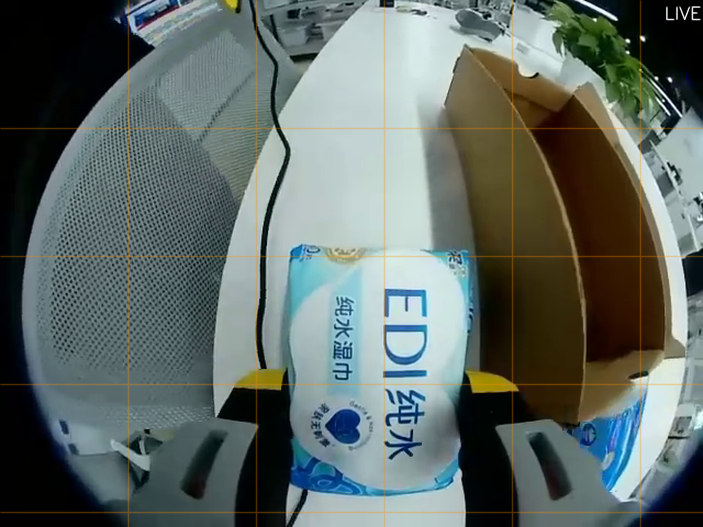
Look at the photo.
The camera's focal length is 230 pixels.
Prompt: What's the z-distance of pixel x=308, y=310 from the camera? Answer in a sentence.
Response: Pixel x=308, y=310 sits about 8.9 centimeters away.

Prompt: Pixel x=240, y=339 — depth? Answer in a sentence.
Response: Pixel x=240, y=339 sits about 13.9 centimeters away.

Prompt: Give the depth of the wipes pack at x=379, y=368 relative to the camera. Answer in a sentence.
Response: I'd estimate 8.2 centimeters.

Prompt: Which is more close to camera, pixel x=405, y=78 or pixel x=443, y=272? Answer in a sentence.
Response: Pixel x=443, y=272 is nearer.

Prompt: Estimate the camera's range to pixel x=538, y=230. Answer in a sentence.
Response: Its depth is about 8.7 centimeters.

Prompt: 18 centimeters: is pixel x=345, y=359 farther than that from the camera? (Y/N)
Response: N

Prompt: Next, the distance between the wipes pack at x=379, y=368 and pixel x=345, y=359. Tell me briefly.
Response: Just about 1.3 centimeters.

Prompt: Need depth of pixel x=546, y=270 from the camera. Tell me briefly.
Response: 8.1 centimeters from the camera.

